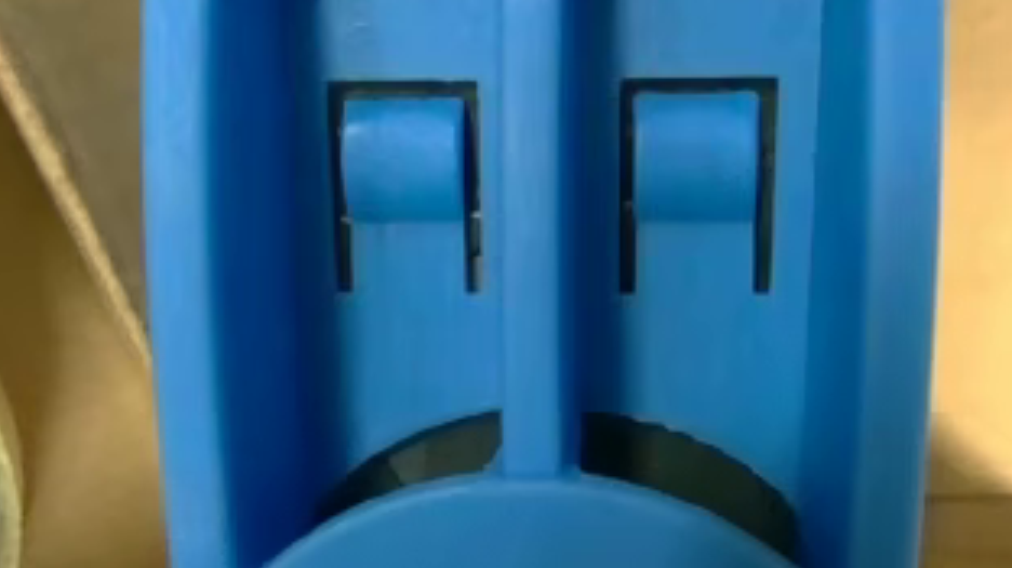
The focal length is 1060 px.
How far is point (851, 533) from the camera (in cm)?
6.9
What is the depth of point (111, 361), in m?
0.18
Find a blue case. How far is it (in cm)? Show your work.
Location: (543, 17)
Opposite edges: (157, 373), (926, 373)
Apparent span = 926 − 157 = 769 px
Real span ≈ 5.0 cm
Depth = focal length × real span ÷ apparent span = 1060 × 5.0 ÷ 769 = 6.9 cm
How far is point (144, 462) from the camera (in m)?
0.18
